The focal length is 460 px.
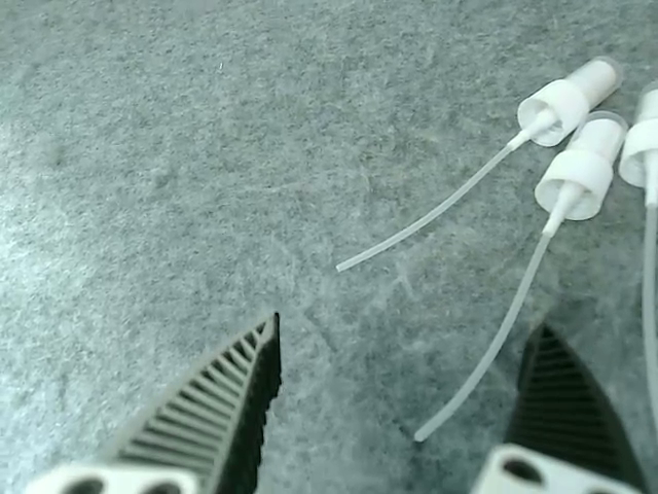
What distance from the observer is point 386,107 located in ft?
0.647

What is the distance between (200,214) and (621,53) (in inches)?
7.12

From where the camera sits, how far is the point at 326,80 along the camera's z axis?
0.212 m

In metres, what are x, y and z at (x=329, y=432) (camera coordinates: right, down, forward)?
(0.000, 0.058, 0.149)

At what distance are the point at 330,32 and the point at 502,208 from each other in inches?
4.84

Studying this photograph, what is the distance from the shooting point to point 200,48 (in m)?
0.242

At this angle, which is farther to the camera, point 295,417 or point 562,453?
point 295,417

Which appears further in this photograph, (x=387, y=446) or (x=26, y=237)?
(x=26, y=237)

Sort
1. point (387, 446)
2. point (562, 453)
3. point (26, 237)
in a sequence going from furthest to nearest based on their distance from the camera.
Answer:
point (26, 237) → point (387, 446) → point (562, 453)

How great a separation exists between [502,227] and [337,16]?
136 mm

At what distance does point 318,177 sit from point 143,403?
109 mm

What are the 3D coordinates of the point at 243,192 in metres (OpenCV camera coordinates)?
(-0.036, -0.025, 0.198)

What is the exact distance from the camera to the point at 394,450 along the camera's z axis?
142mm

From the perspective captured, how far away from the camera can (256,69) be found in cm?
22.6

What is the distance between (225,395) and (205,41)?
0.684 feet

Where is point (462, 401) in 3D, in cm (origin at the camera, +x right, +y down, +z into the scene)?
(4.1, 4.6, 14.4)

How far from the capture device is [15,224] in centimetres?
22.0

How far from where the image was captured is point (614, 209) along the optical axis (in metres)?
0.157

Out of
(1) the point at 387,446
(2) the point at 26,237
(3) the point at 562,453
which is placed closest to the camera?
(3) the point at 562,453

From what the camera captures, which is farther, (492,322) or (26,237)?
(26,237)

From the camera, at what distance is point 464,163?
0.584 feet

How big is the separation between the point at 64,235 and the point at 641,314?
22.7 cm

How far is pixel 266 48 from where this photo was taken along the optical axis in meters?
0.230
